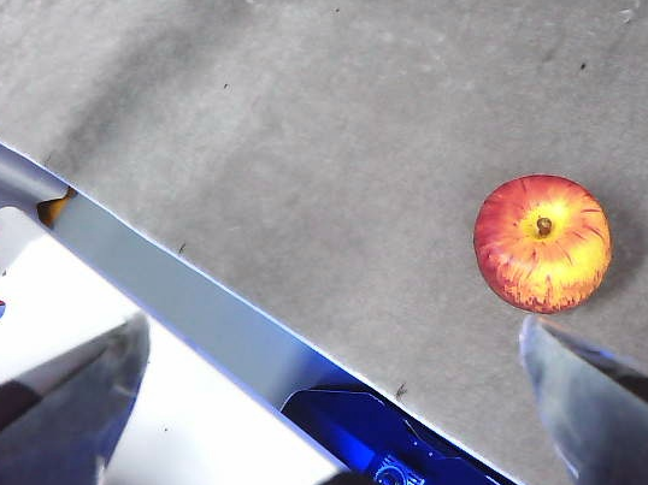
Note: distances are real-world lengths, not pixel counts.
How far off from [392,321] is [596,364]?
9.94 inches

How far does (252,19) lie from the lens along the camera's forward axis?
0.519 m

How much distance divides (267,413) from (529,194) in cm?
21.9

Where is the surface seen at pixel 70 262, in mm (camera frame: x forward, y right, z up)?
(497, -227, -18)

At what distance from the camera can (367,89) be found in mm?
431

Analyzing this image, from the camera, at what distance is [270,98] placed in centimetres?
47.2

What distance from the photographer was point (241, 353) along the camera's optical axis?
4.267ft

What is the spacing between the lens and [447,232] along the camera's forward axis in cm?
36.1

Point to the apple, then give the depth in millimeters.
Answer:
[543,242], 271 millimeters

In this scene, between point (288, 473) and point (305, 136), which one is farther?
point (305, 136)

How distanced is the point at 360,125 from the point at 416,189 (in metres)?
0.076

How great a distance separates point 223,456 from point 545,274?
239 millimetres

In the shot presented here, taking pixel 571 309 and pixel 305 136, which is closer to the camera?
pixel 571 309

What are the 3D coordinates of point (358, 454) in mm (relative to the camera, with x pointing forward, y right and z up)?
(964, 60, -371)

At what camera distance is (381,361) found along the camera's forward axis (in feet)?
1.148

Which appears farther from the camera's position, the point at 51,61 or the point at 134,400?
the point at 51,61

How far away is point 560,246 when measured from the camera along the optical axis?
266mm

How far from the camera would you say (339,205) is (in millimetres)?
403
